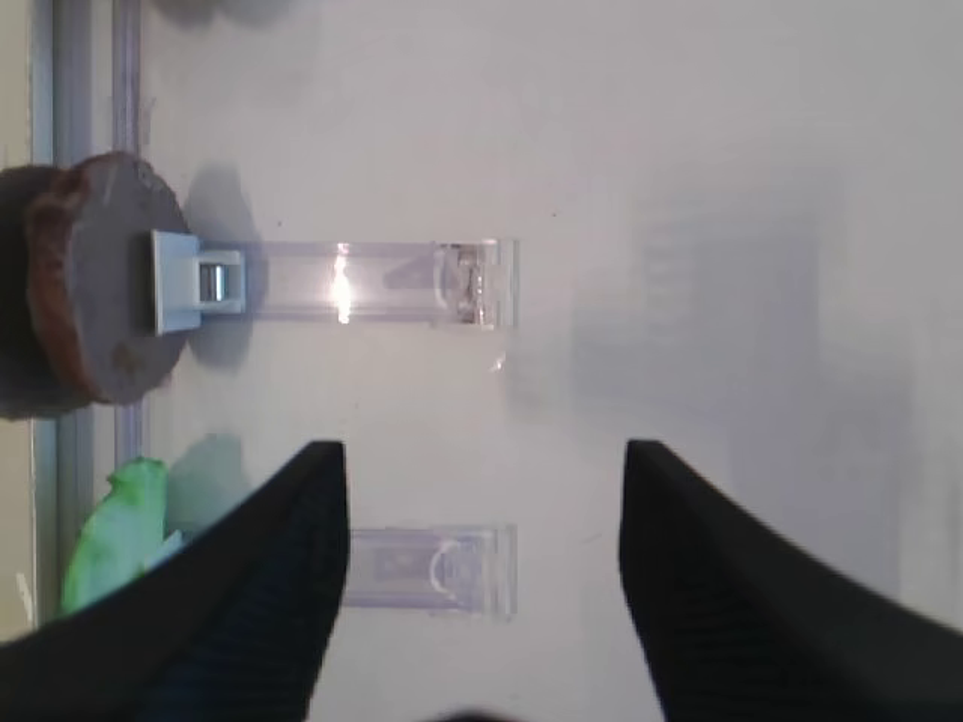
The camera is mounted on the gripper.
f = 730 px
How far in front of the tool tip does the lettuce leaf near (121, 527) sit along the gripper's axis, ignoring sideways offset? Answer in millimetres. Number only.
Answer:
118
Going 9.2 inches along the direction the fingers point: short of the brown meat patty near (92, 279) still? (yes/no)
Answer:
no
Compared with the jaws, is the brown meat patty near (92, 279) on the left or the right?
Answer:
left
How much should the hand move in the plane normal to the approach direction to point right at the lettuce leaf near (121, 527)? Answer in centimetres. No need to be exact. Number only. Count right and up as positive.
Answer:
[-13, -9]
